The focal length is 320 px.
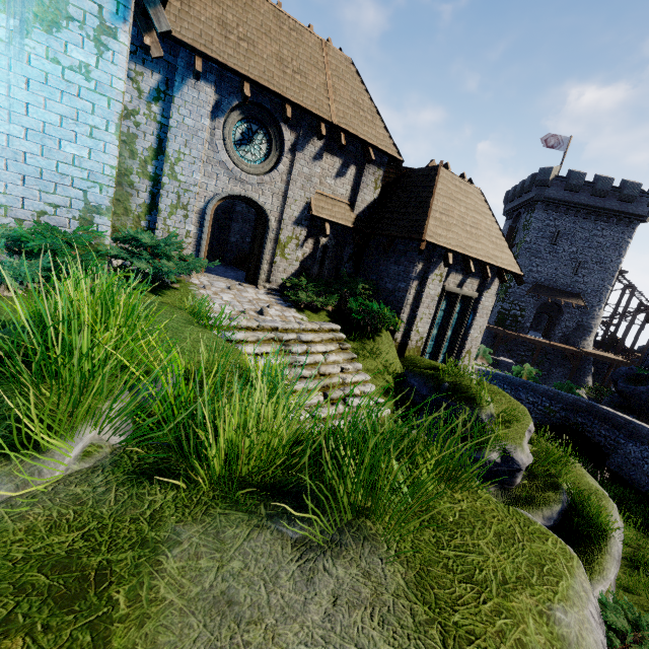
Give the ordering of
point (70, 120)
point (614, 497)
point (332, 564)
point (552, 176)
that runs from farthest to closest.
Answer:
point (552, 176) > point (614, 497) > point (70, 120) > point (332, 564)

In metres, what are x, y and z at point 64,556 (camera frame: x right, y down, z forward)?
(-1.15, 1.02, 1.43)

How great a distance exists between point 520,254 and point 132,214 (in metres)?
38.0

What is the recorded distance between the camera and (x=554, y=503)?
7656 millimetres

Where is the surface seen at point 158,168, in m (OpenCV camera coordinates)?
(-4.67, -4.38, 9.14)

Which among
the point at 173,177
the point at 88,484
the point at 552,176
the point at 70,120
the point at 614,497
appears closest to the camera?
the point at 88,484

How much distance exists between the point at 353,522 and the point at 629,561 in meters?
13.6

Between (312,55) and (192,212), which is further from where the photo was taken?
(312,55)

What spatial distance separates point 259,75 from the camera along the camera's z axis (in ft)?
31.0

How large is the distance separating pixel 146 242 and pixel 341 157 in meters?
7.79

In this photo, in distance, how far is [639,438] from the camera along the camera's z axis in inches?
596

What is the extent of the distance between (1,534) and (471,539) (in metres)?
2.43

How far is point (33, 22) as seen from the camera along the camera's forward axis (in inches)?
204

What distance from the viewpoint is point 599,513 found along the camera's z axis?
719 cm

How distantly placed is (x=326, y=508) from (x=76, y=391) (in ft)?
5.12

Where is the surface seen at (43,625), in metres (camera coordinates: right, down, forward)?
(-1.00, 1.07, 1.16)

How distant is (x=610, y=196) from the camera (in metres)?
32.7

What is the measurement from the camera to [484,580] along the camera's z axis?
1708 millimetres

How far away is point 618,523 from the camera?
25.0ft

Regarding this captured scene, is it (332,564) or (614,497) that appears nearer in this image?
(332,564)

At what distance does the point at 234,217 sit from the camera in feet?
51.5

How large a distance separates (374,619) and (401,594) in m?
0.20

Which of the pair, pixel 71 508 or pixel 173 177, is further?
pixel 173 177
